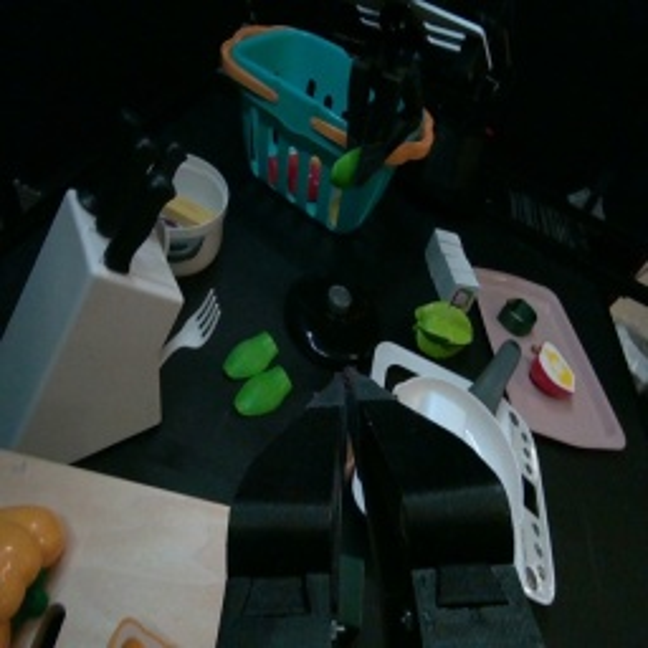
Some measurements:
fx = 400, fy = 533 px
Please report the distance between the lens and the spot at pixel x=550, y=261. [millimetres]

676

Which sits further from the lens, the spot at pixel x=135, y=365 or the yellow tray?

Can't see any yellow tray.

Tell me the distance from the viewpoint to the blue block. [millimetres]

Not visible.

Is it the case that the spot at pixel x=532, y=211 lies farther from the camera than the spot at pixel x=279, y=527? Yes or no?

Yes.

